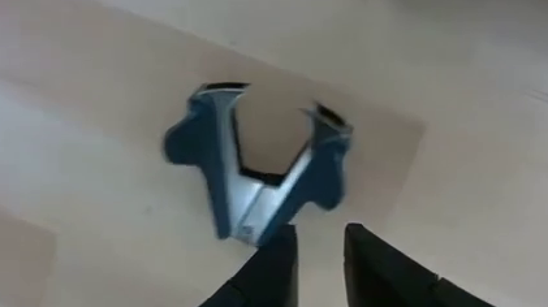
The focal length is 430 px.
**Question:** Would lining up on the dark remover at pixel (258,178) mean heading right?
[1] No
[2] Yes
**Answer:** 1

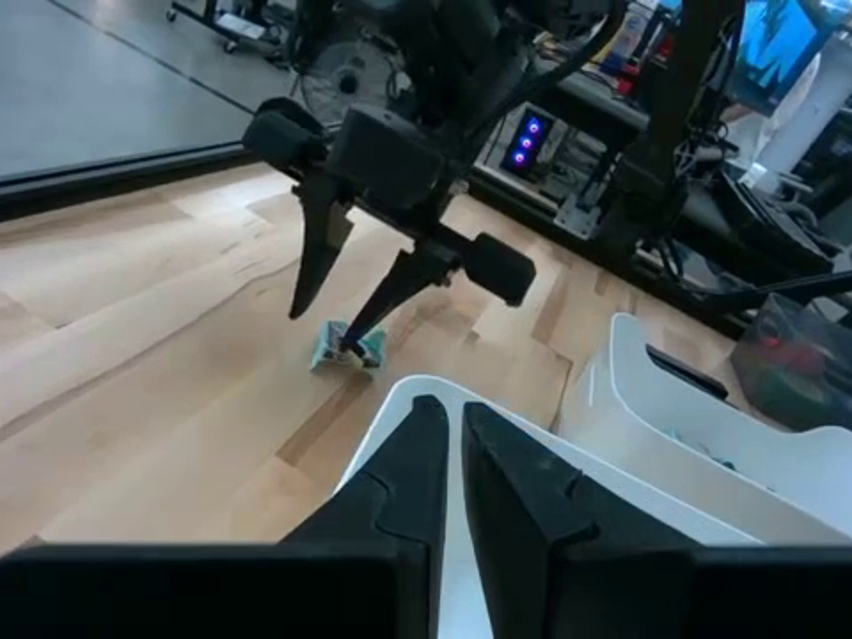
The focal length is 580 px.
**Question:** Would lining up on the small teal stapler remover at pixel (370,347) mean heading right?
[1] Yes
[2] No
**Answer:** 2

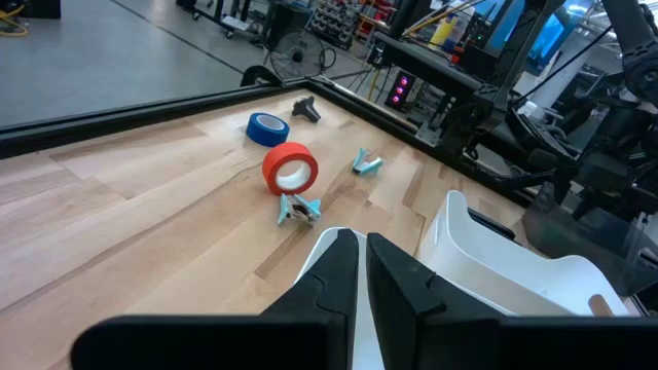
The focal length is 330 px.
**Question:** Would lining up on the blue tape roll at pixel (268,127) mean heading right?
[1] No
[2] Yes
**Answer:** 1

